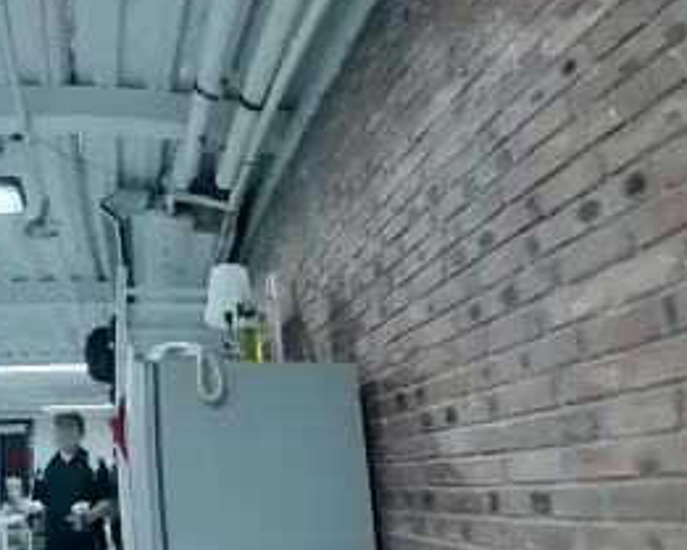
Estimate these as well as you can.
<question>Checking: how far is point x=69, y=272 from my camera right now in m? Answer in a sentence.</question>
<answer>I'd estimate 2.827 metres.</answer>
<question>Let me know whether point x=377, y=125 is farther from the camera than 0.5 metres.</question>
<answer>Yes</answer>
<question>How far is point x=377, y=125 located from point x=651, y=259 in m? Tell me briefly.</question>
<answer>Approximately 0.830 metres.</answer>
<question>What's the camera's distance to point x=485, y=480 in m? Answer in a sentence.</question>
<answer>I'd estimate 0.654 metres.</answer>
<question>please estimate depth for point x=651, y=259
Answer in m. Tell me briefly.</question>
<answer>Roughly 0.485 metres.</answer>
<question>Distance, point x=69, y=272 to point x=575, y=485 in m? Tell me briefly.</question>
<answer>Estimated: 3.450 metres.</answer>
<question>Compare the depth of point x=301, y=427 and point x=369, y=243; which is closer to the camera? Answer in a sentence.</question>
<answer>That would be point x=301, y=427.</answer>
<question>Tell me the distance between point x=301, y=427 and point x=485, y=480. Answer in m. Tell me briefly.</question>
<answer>roughly 0.417 metres</answer>
